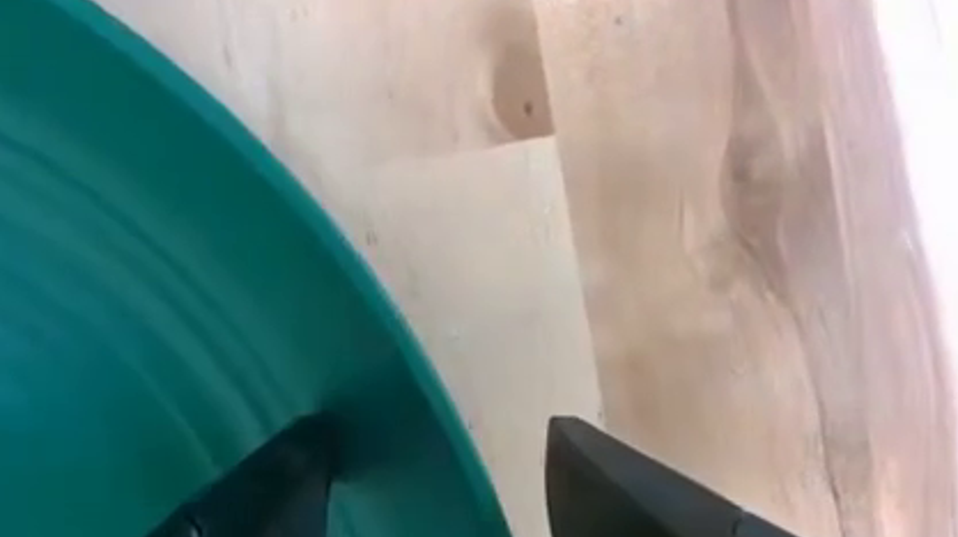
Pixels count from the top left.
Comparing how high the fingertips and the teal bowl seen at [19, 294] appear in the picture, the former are lower.
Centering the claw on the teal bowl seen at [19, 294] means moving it 64 millimetres to the left and 22 millimetres up.
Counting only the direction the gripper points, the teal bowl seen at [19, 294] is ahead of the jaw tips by 6 millimetres.
